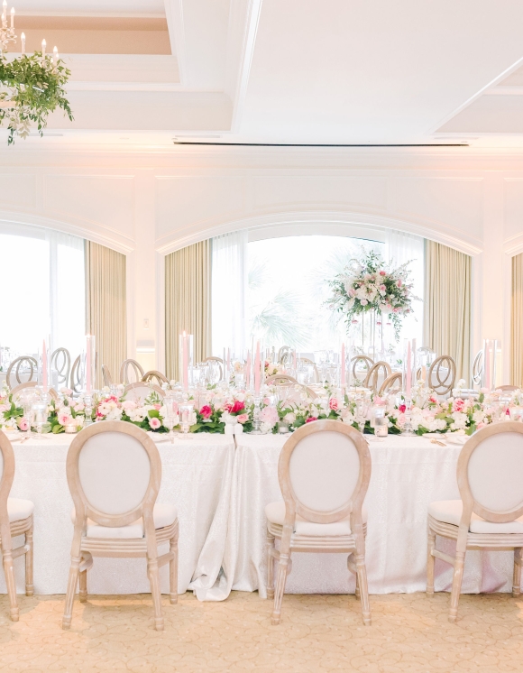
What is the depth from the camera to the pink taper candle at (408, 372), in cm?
480.9
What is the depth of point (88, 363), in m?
4.973
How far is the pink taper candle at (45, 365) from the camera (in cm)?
487.1
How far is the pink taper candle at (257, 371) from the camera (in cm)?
489.8
